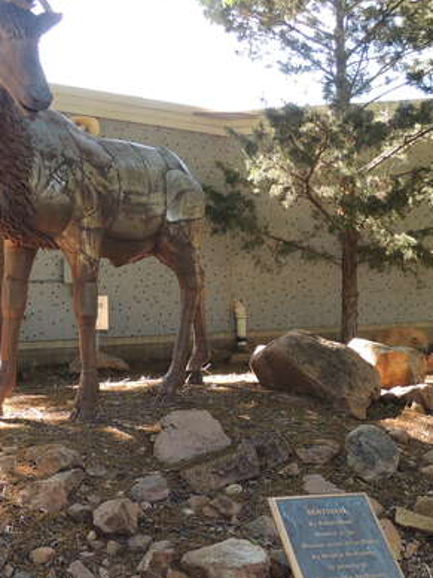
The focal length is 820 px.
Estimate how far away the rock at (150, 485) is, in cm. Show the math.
Opposite edges: (129, 489), (171, 489)
Real span ~ 20.0 cm
Span in pixels = 171 - 129 = 42 px
Distance from the camera = focal length * real span / span in pixels = 820 * 20.0 / 42 = 390.5 cm
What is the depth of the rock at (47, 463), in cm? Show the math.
Opposite edges: (22, 466), (77, 451)
Real span ~ 29.0 cm
Span in pixels = sqrt((77 - 22)**2 + (466 - 451)**2) = 57 px
Distance from the camera = focal length * real span / span in pixels = 820 * 29.0 / 57 = 417.2 cm
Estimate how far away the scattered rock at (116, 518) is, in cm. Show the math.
Opposite edges: (91, 513), (140, 513)
Real span ~ 21.3 cm
Span in pixels = 140 - 91 = 49 px
Distance from the camera = focal length * real span / span in pixels = 820 * 21.3 / 49 = 356.4 cm
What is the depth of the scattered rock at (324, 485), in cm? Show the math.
Opposite edges: (302, 488), (342, 489)
Real span ~ 19.3 cm
Span in pixels = sqrt((342 - 302)**2 + (489 - 488)**2) = 40 px
Distance from the camera = focal length * real span / span in pixels = 820 * 19.3 / 40 = 395.6 cm
